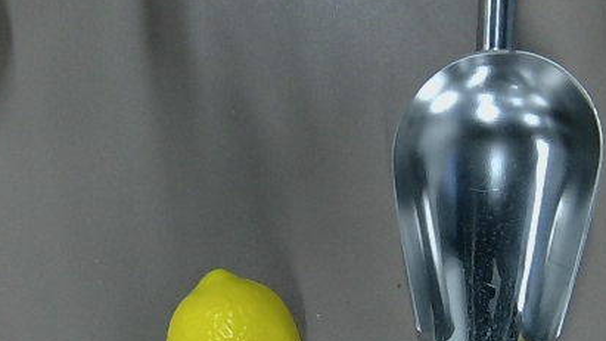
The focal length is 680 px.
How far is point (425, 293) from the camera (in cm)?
34.2
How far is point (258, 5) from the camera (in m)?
0.371
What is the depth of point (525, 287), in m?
0.332
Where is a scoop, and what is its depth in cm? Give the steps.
Pixel: (499, 136)
Edge pixels: (397, 132), (600, 132)
Span in pixels = 600 - 397 = 203 px
True span ≈ 9.4 cm
Distance from the camera = focal length × true span / span in pixels = 680 × 9.4 / 203 = 31.5 cm
